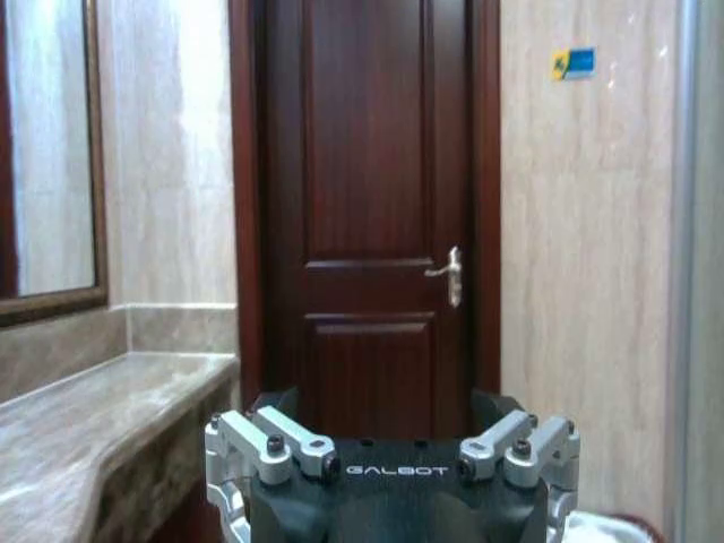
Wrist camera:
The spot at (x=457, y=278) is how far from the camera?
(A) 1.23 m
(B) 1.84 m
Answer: (A)
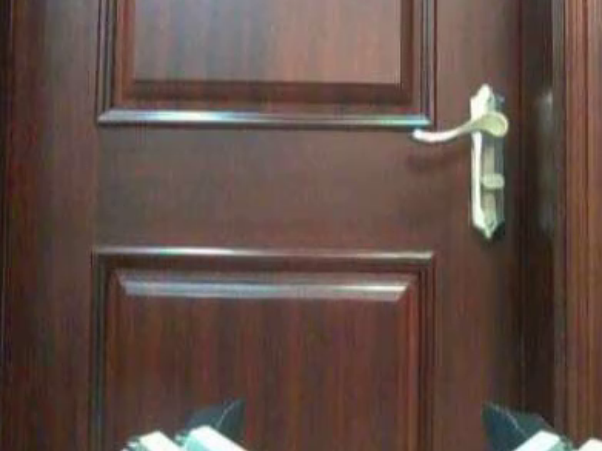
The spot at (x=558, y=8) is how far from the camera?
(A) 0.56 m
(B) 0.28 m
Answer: (A)
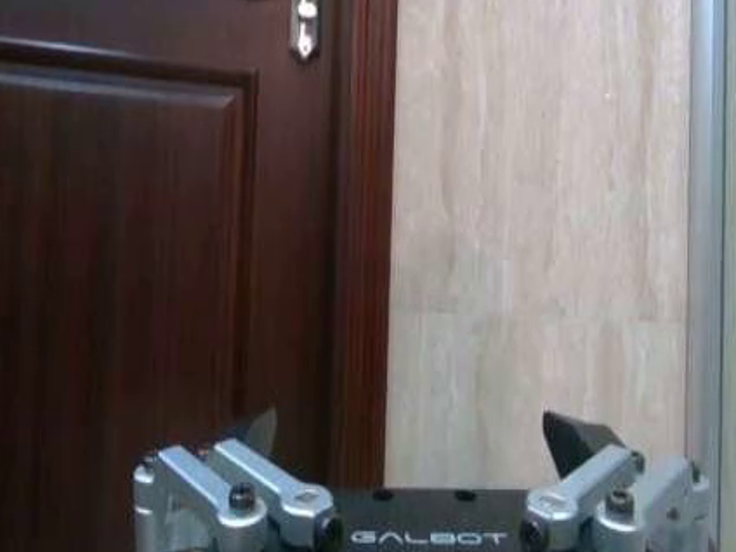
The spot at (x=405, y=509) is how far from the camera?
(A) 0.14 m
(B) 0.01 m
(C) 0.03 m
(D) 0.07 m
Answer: (A)
